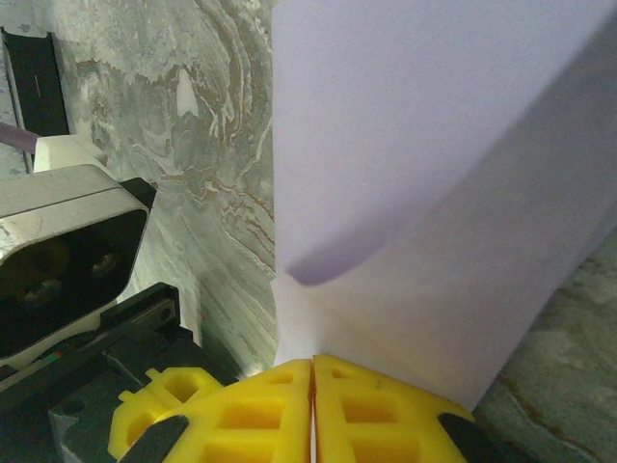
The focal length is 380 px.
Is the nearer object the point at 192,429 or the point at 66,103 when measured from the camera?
the point at 192,429

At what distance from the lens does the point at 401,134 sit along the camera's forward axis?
6.8 cm

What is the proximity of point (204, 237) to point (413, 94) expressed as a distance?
11.0cm

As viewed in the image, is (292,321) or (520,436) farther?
(292,321)

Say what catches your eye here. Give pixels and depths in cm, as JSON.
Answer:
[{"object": "paper", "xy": [434, 193], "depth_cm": 6.4}]

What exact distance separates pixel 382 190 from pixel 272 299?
5.9cm

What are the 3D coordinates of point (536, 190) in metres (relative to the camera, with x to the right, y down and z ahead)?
(0.031, -0.006, 0.051)

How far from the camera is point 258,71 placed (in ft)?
0.33

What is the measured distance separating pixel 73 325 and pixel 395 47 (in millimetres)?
141

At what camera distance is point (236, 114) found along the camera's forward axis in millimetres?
115

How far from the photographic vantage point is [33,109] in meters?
0.41

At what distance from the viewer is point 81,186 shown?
9.9 cm

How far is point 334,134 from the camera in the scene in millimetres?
82

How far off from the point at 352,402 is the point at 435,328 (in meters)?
0.02

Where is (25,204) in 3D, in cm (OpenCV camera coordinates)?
(-6.6, -0.7, 8.7)

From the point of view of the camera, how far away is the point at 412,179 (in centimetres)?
6.7

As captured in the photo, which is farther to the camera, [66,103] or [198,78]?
[66,103]

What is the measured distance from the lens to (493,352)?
0.06m
